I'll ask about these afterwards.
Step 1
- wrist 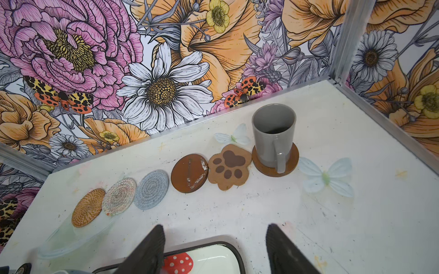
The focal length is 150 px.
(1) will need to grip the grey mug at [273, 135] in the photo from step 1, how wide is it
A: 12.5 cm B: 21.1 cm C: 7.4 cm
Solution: C: 7.4 cm
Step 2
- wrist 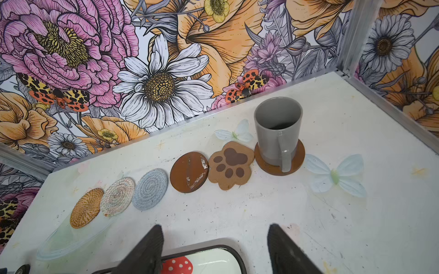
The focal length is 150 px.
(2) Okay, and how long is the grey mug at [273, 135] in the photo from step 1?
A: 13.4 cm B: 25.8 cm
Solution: A: 13.4 cm
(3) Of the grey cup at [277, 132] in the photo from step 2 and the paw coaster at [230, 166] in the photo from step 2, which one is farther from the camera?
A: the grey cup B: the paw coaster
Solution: B: the paw coaster
